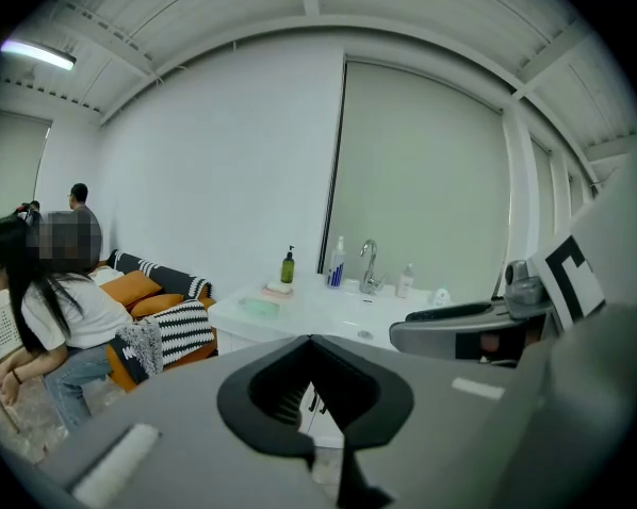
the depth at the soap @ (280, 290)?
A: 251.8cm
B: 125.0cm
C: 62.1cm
C
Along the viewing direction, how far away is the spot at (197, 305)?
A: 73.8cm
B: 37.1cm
A
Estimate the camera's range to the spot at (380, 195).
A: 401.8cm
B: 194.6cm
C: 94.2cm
C
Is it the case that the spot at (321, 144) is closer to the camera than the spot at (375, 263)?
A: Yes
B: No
A
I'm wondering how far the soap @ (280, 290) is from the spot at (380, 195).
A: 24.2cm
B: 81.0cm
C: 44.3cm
B
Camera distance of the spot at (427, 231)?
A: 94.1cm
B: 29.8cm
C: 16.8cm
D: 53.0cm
A
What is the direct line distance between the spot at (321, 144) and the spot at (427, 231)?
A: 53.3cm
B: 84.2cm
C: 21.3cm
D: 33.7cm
B
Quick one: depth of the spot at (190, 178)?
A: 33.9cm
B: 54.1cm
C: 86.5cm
C
